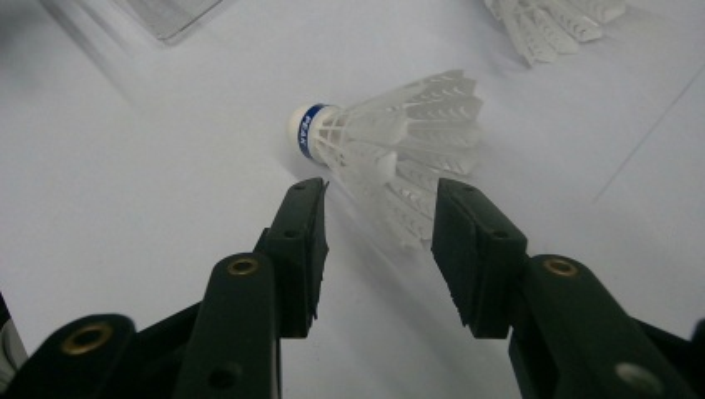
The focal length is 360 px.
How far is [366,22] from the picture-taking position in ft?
0.682

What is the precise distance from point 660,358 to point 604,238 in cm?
10.0

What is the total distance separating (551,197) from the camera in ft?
0.479

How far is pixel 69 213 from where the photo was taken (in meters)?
0.187

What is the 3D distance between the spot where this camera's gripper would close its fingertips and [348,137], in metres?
0.035

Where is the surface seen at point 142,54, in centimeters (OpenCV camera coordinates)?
(-13.5, -9.5, 23.1)

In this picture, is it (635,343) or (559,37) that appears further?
(559,37)

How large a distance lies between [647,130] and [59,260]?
27.6cm

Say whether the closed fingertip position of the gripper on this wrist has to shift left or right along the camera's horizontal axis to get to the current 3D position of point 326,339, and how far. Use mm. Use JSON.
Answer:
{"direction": "left", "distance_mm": 18}

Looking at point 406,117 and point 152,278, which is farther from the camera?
point 152,278

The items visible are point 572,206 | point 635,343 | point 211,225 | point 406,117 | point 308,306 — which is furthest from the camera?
point 211,225

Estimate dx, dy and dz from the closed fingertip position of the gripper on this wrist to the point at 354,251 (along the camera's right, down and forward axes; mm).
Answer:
(-7, 13, 38)

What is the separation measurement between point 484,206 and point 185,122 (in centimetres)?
17.3

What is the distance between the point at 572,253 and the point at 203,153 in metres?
0.174

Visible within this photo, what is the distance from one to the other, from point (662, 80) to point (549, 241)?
96mm

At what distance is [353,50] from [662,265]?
170 mm

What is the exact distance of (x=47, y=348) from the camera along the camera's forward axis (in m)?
0.055

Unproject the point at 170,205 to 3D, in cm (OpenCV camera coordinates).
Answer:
(-8.9, 0.2, 17.7)

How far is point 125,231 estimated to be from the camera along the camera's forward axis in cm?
17.5

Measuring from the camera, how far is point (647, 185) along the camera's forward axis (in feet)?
0.465

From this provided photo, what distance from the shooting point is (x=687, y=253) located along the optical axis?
0.129 metres

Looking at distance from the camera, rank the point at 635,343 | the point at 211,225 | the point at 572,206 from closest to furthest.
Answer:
1. the point at 635,343
2. the point at 572,206
3. the point at 211,225

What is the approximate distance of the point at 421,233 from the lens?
0.463ft

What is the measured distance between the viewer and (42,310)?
0.165m

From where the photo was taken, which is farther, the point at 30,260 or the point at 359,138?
the point at 30,260

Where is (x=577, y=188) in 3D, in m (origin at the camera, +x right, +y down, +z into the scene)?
(0.092, -0.005, 0.146)

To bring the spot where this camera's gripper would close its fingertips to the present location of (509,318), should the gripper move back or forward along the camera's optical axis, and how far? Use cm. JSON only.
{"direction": "back", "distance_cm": 3.7}
